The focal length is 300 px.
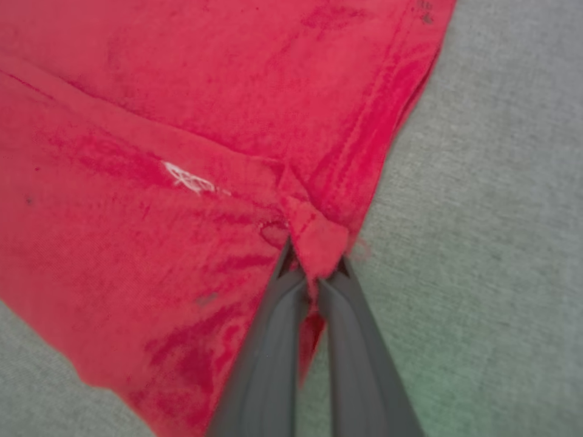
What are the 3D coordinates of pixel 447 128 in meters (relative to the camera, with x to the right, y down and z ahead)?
(0.059, -0.034, 0.108)

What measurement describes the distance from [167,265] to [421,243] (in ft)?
0.291

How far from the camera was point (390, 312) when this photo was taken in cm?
9.7

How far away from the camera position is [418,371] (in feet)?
0.305

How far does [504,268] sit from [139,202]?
13.1 centimetres

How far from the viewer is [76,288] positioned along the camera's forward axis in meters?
0.108

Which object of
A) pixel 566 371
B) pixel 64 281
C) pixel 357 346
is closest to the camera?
pixel 357 346

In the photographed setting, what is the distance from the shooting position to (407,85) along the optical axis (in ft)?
0.362

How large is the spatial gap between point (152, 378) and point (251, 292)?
43 millimetres

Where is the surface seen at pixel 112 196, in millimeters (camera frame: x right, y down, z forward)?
(-66, -8, 112)

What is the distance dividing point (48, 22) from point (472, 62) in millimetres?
190

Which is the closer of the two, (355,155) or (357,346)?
(357,346)

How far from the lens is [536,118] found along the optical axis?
106 mm

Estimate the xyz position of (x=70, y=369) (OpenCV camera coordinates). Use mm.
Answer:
(-78, 54, 107)

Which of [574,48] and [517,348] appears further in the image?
[574,48]

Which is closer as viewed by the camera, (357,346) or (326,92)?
(357,346)

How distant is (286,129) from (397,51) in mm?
56

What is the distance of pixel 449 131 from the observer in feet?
0.353

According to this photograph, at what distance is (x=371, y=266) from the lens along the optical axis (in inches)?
3.94

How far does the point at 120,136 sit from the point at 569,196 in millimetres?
168

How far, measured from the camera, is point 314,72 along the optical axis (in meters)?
0.116

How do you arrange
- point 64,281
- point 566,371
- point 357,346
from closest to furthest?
point 357,346
point 566,371
point 64,281

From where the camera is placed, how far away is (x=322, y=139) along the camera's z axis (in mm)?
109
